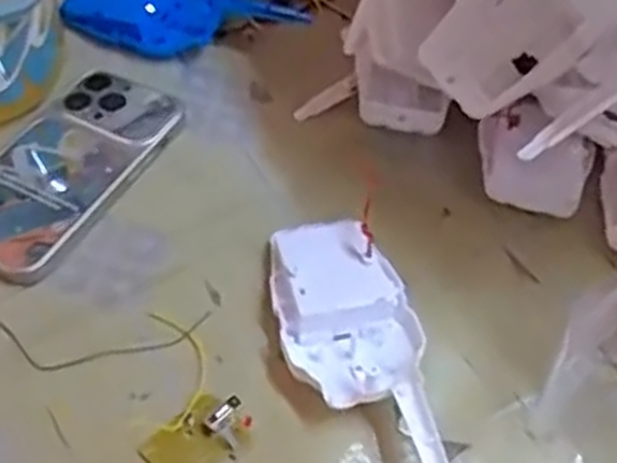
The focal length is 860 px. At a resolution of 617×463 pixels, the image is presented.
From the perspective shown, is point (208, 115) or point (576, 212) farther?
point (208, 115)

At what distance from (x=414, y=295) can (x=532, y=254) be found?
0.072 metres

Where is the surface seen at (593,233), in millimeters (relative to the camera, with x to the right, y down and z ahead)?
(149, 1, 457)

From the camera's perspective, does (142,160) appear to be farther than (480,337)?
Yes

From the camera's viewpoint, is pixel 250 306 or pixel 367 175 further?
pixel 367 175

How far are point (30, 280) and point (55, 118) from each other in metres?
0.112

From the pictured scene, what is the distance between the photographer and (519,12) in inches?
16.71

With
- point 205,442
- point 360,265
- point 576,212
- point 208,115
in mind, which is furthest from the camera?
point 208,115

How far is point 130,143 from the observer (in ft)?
1.568

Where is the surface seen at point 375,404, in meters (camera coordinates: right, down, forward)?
(0.030, 0.077, 0.384)

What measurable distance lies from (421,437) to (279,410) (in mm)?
66

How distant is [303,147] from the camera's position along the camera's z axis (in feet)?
1.642

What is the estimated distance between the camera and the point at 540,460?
0.386m

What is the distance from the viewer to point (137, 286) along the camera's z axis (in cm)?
43.3

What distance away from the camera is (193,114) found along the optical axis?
509 mm

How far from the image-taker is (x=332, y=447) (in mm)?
382

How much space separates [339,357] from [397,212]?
99mm

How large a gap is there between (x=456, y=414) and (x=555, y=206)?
0.136 m

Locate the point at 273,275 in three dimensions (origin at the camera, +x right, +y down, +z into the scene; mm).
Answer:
(-18, 22, 425)

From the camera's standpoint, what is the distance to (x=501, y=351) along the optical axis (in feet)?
1.371

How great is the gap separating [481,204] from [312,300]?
0.120 metres

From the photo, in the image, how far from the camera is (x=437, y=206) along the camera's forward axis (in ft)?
1.551

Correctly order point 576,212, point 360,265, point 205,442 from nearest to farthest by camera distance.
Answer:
point 205,442 → point 360,265 → point 576,212
